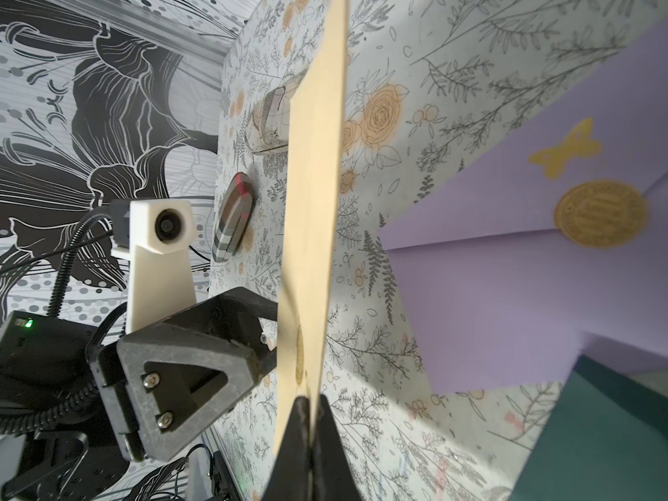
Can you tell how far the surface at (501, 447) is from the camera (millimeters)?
around 152 mm

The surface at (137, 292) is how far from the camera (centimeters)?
around 16.9 cm

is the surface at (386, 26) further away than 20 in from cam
no

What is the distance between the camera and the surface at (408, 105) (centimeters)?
around 20.5 cm

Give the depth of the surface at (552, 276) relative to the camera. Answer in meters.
around 0.139 m

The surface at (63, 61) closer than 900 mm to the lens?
yes

